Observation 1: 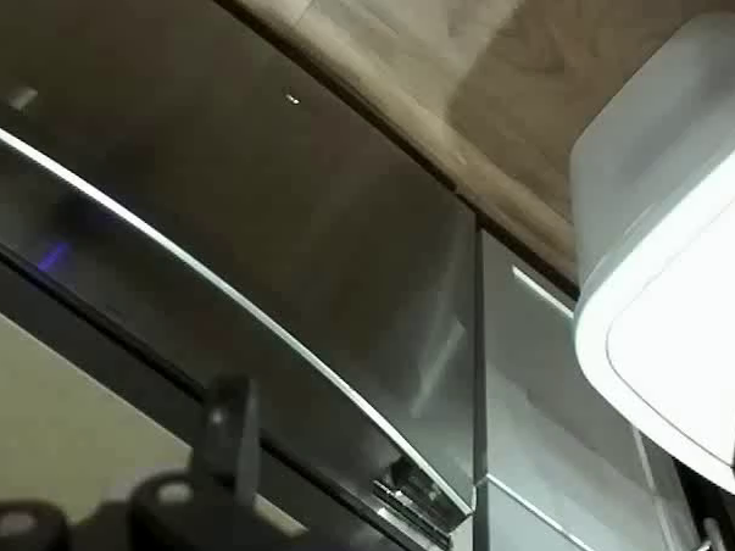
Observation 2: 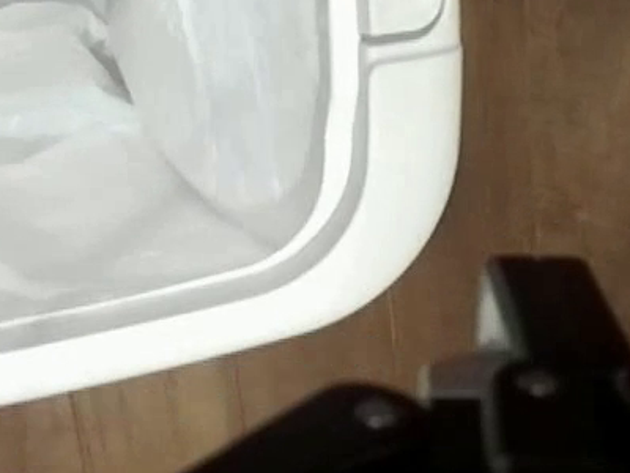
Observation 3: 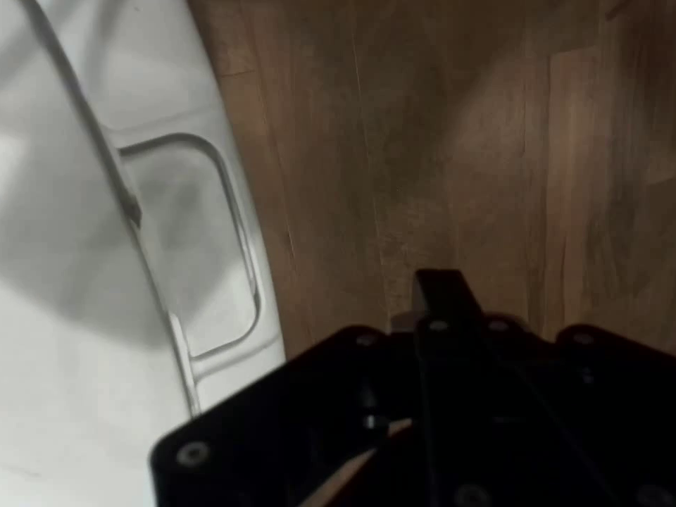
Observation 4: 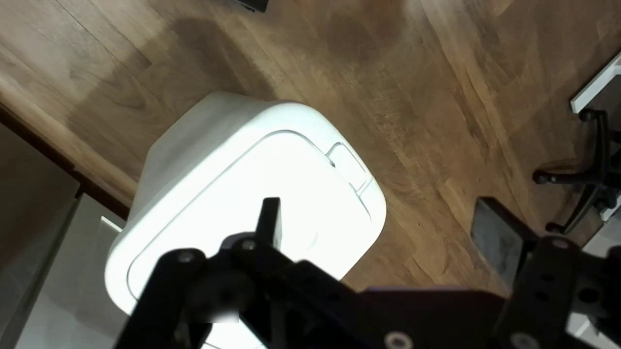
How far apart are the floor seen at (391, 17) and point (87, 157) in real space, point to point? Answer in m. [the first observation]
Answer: Looks like 0.697 metres.
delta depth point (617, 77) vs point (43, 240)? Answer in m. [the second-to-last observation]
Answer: About 0.792 metres further away.
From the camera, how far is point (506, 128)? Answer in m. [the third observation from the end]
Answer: It's roughly 1.101 metres from the lens.
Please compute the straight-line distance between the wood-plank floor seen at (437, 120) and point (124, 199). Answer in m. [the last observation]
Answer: 1.107 metres
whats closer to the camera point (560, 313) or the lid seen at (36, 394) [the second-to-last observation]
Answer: The lid seen at (36, 394) is the nearer one.
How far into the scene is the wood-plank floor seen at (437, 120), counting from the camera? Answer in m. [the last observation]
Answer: Looks like 1.369 metres.
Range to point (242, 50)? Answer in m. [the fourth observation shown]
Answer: The camera is 1.009 metres from point (242, 50).
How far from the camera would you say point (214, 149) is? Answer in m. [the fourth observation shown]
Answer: It's 0.482 metres away.
